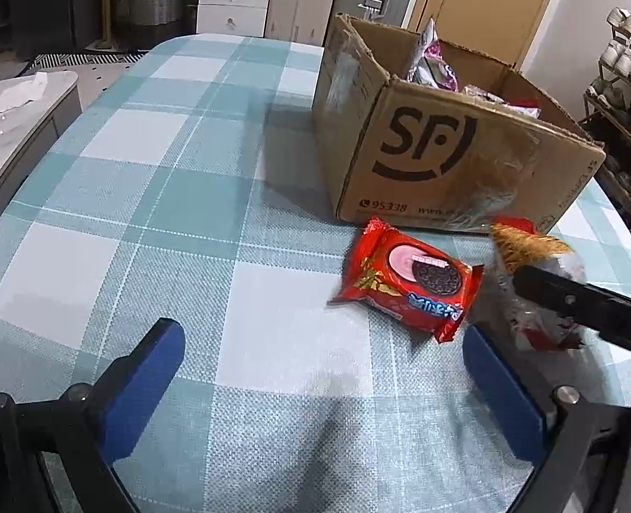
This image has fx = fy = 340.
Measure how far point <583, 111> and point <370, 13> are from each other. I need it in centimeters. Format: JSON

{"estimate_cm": 181.1}

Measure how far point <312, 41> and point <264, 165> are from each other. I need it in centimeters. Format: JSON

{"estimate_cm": 183.9}

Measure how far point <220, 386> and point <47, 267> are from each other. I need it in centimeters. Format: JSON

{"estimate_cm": 15.5}

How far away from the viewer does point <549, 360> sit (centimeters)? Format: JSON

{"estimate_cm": 21.8}

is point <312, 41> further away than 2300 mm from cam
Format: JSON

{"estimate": false}

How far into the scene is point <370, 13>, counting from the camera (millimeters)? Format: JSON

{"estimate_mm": 1538}

